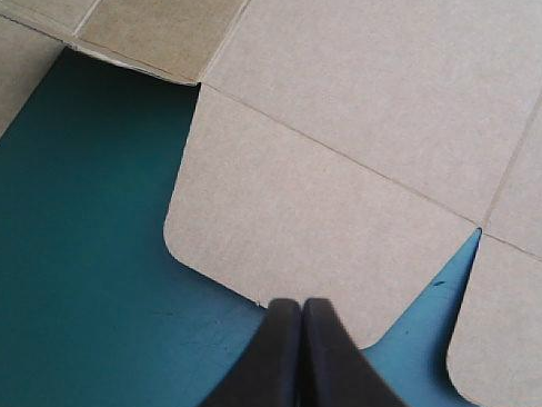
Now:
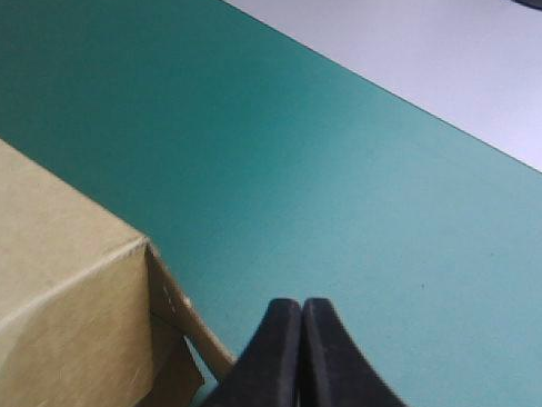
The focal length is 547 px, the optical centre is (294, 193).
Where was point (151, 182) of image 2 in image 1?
out of view
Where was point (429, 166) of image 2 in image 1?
out of view
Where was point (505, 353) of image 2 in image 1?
out of view
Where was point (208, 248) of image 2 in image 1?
out of view
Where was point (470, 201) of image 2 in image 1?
out of view
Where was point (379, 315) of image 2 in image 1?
out of view
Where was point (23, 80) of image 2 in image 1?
out of view
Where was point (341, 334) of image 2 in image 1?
on the gripper
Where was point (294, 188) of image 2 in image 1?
out of view
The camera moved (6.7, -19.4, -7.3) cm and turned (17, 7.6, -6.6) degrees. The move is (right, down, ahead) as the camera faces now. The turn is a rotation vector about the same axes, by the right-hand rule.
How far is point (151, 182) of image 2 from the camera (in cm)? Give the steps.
Match in image 1: out of view, so can't triangulate
Estimated depth ≈ 57.0 cm
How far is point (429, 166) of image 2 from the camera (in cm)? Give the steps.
Match in image 1: out of view, so can't triangulate
Estimated depth ≈ 63.7 cm
